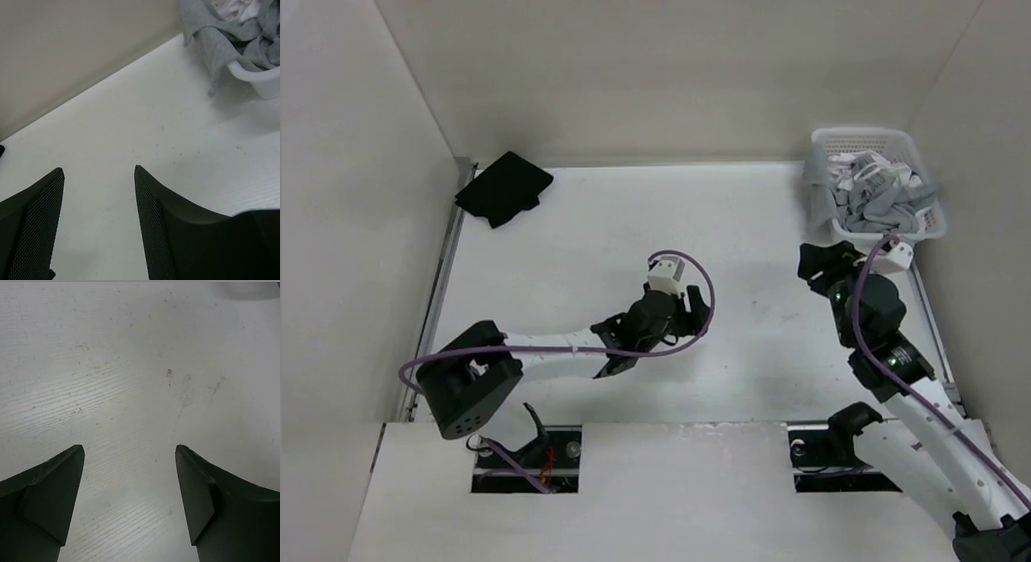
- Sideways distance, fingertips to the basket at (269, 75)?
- right by 0.203 m
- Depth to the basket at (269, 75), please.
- ~0.274 m
